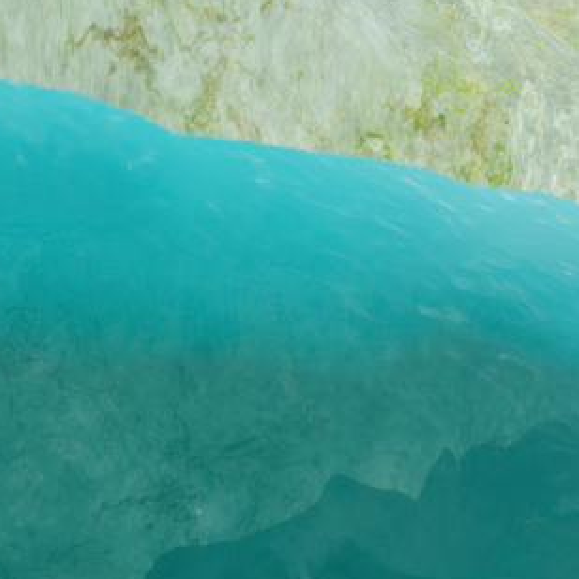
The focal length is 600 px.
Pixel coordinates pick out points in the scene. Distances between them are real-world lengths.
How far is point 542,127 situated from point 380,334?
12.7 metres

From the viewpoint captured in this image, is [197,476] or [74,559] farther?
[197,476]

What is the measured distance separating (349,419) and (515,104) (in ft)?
51.8

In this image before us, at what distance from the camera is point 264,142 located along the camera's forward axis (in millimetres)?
21654

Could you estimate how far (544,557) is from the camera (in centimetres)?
1933

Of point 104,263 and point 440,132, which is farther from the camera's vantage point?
point 440,132

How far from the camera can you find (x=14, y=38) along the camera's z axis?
64.1 feet

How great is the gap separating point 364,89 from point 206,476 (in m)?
15.2

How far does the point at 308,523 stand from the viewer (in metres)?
16.1

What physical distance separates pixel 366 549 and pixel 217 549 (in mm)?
4384

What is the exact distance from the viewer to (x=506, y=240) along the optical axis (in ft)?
82.3

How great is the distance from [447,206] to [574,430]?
34.8ft

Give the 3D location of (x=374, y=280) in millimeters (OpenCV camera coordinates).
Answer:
(3015, -198, 21381)

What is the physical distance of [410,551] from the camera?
1839cm

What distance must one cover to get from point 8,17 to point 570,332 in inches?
842

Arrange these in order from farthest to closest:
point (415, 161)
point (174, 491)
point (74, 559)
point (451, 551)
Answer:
point (415, 161)
point (451, 551)
point (174, 491)
point (74, 559)

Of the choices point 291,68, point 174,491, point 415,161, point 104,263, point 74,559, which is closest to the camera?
point 74,559

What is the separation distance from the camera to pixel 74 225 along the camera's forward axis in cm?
1859

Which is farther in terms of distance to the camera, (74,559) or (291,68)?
(291,68)

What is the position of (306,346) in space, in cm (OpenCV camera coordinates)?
(58, 190, 1931)

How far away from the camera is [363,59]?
23.6 meters

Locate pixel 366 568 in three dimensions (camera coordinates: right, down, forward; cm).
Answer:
(226, 824, 1648)

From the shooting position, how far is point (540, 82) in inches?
1096
